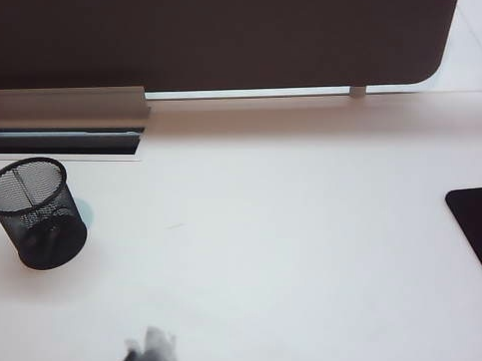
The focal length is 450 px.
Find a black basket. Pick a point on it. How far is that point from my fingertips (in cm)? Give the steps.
Where the fingertips would meet: pixel (142, 357), depth ≈ 9.6 cm
Black basket: pixel (27, 194), depth ≈ 53.5 cm
Ahead = object depth − fingertip depth = 53.5 − 9.6 = 43.9 cm
Right of the fingertips ≈ -17.7 cm
Down from the fingertips ≈ -2.1 cm
Straight-line distance = √(ahead² + right² + down²) = √(43.9² + (-17.7)² + (-2.1)²) = 47.4 cm
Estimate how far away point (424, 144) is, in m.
0.597
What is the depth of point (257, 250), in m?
0.507
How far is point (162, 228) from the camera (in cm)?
55.1
